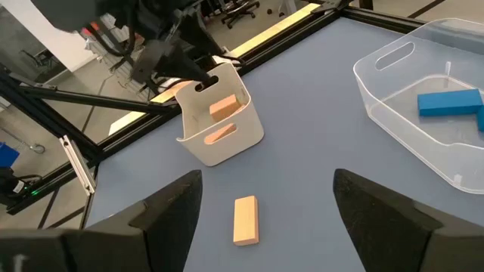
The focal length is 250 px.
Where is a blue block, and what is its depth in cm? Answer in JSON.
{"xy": [459, 102], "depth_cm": 29.3}
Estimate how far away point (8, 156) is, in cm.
274.5
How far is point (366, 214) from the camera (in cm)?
8.1
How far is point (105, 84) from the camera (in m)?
3.558
